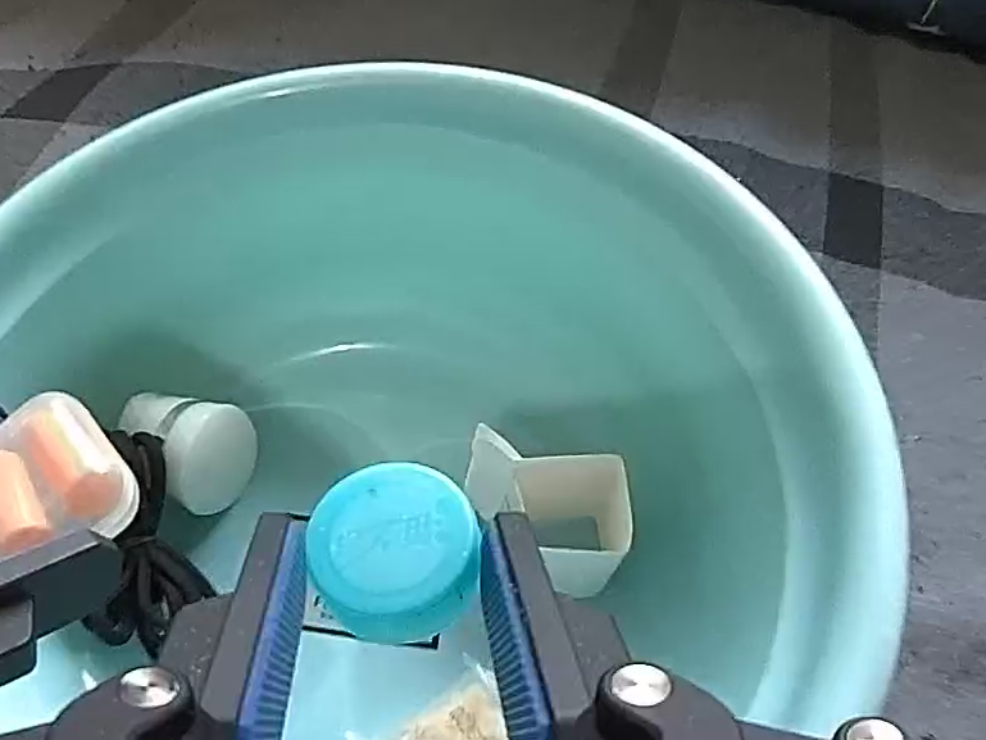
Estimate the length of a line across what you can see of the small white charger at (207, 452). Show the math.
Real size ≈ 4.2 cm
Edge pixels: (163, 395), (239, 494)
Size in the image = sqrt((239 - 163)^2 + (494 - 395)^2) = 125 px
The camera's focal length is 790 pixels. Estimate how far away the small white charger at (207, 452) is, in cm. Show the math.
Distance = focal length * real size / size in the image = 790 * 4.2 / 125 = 26.5 cm
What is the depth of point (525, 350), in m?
0.257
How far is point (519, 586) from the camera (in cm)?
10.0
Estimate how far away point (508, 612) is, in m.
0.097
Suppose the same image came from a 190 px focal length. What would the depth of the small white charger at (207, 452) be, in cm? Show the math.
Distance = focal length * real size / size in the image = 190 * 4.2 / 125 = 6.4 cm
